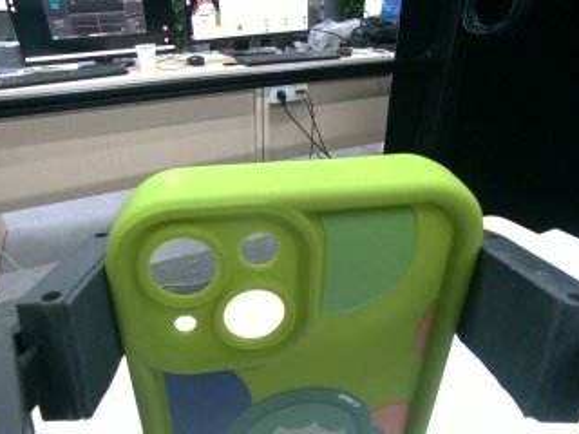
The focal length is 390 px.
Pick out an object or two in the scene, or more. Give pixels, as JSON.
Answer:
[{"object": "phone case", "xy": [301, 299]}]

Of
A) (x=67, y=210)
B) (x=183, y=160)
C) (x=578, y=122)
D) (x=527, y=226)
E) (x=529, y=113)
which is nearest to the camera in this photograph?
(x=578, y=122)

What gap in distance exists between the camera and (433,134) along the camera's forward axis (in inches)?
55.70

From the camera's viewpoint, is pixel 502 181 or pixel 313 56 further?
pixel 313 56

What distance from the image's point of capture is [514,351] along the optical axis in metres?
0.076

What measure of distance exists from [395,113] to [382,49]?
0.579 m

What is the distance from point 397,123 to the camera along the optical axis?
4.636ft

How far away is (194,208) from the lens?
0.227 feet

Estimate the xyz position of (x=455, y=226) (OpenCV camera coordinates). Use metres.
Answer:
(0.033, 0.002, 0.081)

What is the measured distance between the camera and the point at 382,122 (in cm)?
198.5

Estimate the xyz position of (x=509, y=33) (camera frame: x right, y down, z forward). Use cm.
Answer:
(62.2, -52.3, 116.1)

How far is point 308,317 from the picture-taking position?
80mm

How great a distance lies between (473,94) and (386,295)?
1.448m

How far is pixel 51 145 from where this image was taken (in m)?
1.304

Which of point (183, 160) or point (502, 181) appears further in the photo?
point (183, 160)

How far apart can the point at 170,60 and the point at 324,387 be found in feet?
5.643

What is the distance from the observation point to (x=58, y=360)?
0.062m

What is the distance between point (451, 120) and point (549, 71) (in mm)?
319
